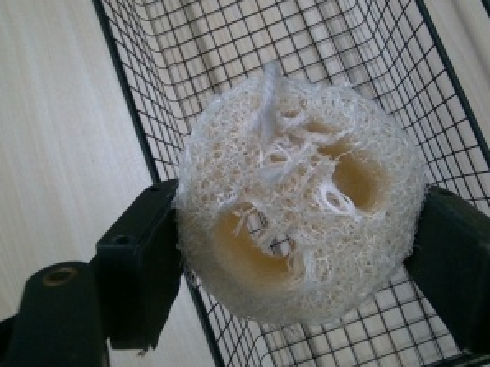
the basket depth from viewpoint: 256 mm
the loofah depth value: 71 mm
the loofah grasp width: 51 mm
